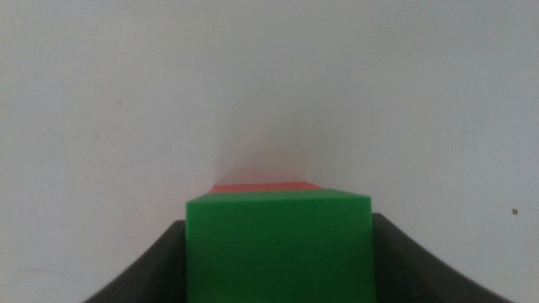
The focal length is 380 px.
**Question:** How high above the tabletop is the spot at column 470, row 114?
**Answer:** 0.0 cm

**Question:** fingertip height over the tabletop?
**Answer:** 8.0 cm

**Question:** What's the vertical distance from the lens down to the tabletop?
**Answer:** 20.0 cm

